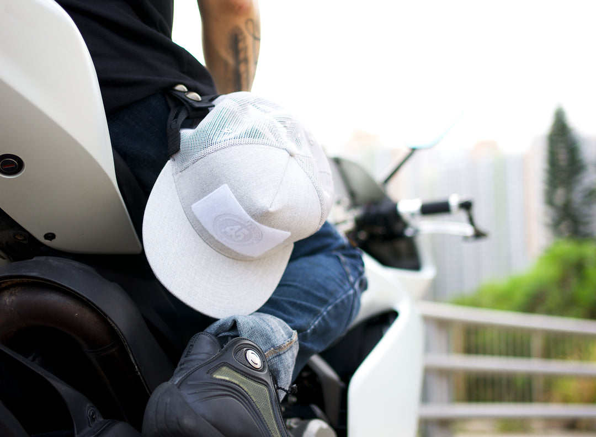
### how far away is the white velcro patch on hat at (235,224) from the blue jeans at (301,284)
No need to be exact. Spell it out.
six inches

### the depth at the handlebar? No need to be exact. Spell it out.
fifty-six inches

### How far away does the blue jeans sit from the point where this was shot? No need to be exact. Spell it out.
thirty-five inches

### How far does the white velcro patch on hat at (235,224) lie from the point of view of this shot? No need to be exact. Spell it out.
thirty-one inches

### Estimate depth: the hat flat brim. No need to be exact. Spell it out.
thirty-one inches

